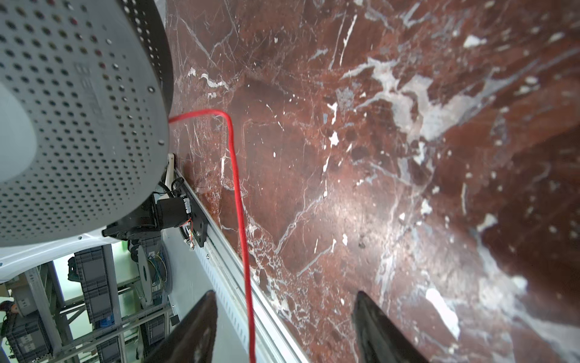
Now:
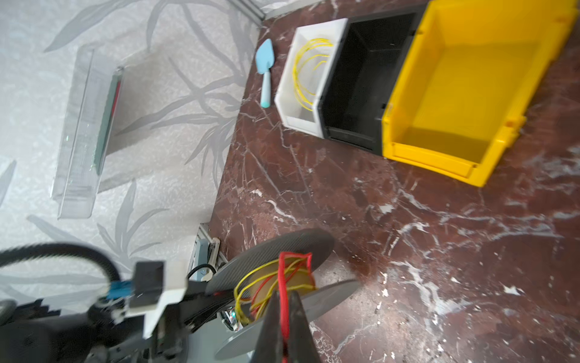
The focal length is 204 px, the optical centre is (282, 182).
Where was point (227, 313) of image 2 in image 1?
[187, 232]
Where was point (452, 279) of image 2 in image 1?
[469, 41]
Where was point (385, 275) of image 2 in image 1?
[334, 106]
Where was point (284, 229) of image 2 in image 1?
[218, 106]
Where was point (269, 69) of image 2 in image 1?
out of view
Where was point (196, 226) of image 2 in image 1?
hidden
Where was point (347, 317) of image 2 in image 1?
[287, 199]
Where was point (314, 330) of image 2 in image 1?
[253, 229]
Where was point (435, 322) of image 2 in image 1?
[420, 159]
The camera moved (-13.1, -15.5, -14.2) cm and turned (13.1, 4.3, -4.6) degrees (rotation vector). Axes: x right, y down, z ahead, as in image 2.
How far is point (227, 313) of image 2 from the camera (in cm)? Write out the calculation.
Same point in image 1: (187, 232)
Lens distortion: small, but non-square pixels can throw off triangulation
Depth by eye ≈ 60.9 cm
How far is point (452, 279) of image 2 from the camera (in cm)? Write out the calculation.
Same point in image 1: (469, 41)
Lens distortion: small, but non-square pixels can throw off triangulation
Depth by eye ≈ 27.0 cm
